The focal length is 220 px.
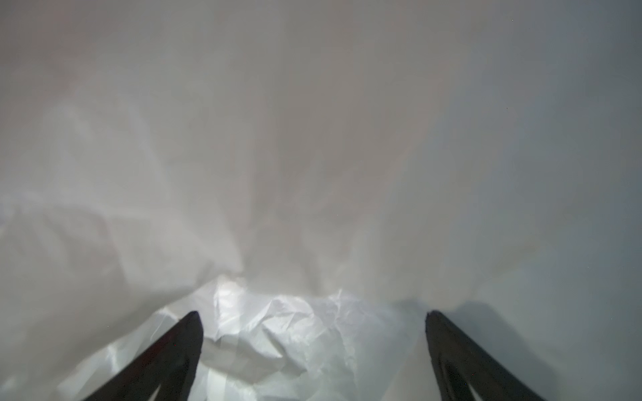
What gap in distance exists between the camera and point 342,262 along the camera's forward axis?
149 mm

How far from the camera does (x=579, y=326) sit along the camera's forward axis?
140 mm

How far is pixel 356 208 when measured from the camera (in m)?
0.15

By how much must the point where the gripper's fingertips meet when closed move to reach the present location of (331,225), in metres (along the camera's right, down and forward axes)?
(0.011, -0.033, 0.053)

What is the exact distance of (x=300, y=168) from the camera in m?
0.15

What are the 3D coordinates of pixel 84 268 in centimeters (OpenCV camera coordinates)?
(-16.5, 4.8, 16.1)

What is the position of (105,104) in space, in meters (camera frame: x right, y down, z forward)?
(-0.145, -0.060, 0.156)

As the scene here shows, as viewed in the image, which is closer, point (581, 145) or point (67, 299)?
point (581, 145)

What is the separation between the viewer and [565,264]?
0.457 ft

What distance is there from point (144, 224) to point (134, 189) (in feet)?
0.08

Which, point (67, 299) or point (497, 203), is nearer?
point (497, 203)

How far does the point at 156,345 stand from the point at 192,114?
128 mm

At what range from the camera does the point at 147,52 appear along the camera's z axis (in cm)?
15.3

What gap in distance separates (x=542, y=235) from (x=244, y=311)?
19.7 cm

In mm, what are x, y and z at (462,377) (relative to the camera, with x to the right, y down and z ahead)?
(52, 59, 79)

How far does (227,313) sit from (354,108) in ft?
0.51

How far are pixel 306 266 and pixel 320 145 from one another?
0.247ft

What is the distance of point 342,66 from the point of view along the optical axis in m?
0.14

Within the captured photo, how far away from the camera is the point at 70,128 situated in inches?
6.22

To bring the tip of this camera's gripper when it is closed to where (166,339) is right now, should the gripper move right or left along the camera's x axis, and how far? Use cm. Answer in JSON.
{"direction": "left", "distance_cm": 5.1}

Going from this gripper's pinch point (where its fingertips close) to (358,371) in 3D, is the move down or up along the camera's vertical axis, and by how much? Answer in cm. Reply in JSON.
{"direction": "down", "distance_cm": 5.8}

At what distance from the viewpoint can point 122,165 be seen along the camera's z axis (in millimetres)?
156

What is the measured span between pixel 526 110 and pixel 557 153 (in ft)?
0.10

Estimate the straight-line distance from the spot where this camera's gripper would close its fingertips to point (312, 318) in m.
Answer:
0.06
